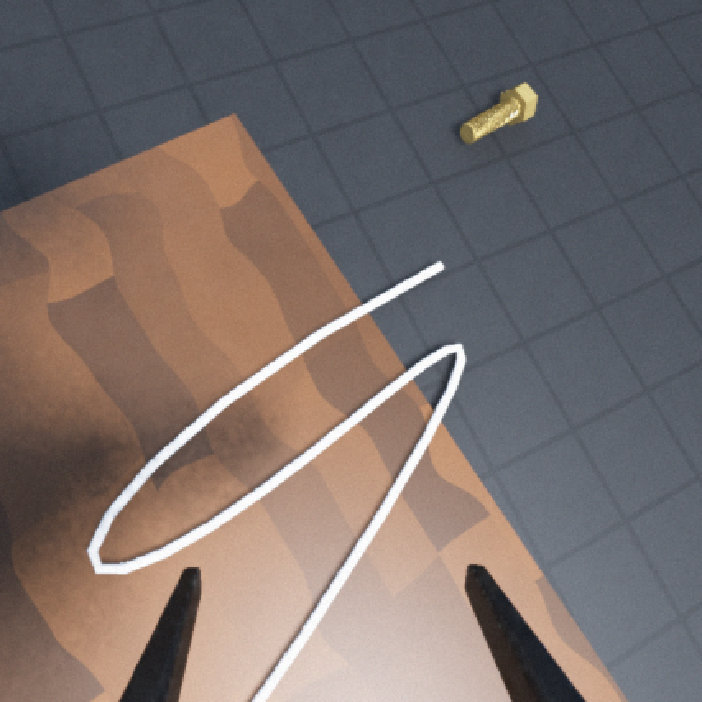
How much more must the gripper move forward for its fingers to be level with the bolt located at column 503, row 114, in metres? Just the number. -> 0.241
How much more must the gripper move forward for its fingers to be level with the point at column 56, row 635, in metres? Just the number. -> 0.070
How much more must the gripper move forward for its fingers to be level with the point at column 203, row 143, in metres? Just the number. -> 0.215
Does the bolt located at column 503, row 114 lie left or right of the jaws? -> right
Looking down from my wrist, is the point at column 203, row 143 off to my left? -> yes
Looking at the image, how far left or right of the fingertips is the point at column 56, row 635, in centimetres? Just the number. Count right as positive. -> -10.9
